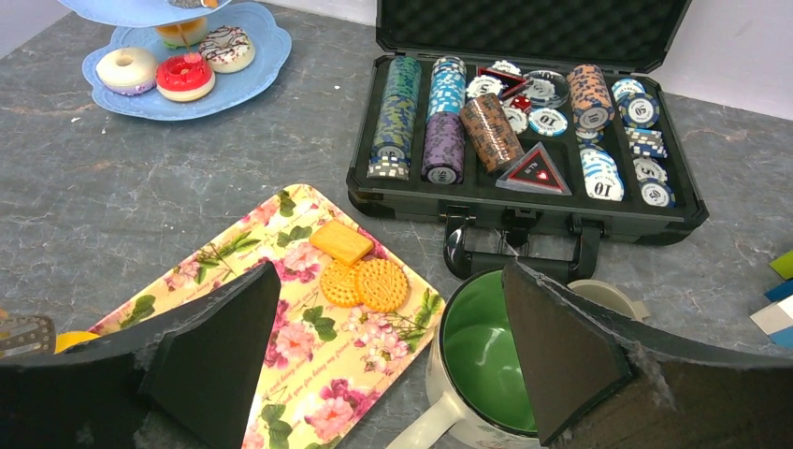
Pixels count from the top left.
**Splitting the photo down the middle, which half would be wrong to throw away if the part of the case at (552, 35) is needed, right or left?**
right

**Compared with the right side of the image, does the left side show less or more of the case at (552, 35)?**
less

